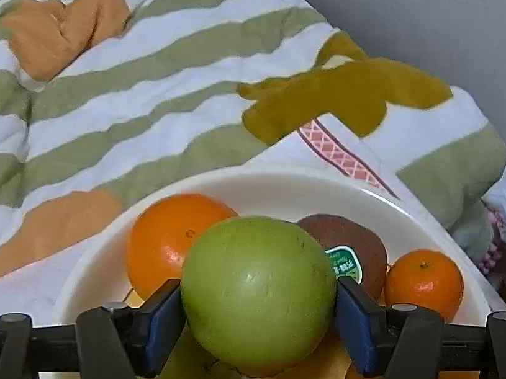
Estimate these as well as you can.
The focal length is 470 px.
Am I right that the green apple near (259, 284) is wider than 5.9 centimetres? No.
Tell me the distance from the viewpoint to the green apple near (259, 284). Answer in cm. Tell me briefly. The distance between the lens and the green apple near (259, 284) is 12.5 centimetres.
